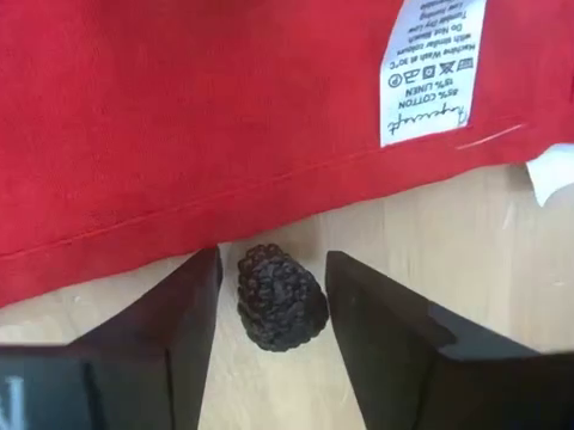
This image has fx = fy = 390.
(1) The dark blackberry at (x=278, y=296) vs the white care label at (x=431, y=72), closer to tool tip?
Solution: the dark blackberry
